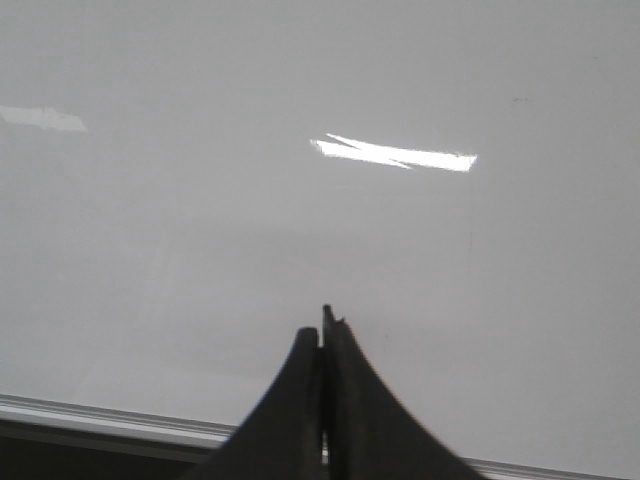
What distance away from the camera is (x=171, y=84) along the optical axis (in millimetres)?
337

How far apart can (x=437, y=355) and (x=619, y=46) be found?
234mm

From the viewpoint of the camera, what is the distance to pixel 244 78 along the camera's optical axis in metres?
0.334

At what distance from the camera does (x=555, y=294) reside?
33.3 centimetres

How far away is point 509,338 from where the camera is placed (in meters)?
0.338

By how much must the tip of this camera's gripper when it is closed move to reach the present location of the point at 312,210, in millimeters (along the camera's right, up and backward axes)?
(-6, 44, -222)

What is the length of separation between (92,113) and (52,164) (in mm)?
46

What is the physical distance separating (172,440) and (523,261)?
276 mm

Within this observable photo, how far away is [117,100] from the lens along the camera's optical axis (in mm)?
340

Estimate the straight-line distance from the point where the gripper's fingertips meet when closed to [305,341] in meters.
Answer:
0.016

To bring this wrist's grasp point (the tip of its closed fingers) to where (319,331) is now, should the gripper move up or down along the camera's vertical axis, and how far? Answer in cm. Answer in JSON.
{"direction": "down", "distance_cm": 3.9}

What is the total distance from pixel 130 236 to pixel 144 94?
9.8 cm

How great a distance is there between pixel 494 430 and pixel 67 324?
309 millimetres

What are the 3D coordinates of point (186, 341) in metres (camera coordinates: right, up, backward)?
(-0.092, -0.080, -0.350)

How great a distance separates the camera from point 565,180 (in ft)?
1.073

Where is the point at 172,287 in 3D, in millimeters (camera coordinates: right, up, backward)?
(-102, -42, -347)

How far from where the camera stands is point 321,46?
32.9cm

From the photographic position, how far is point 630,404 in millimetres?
336

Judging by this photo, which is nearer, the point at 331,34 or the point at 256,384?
the point at 331,34

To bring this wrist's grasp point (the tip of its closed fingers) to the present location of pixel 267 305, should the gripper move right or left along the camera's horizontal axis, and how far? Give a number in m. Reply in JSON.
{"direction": "left", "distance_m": 0.038}

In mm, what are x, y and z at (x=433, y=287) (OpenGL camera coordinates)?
(80, -40, -338)

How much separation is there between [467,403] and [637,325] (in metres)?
0.124

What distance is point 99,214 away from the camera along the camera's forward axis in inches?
13.64
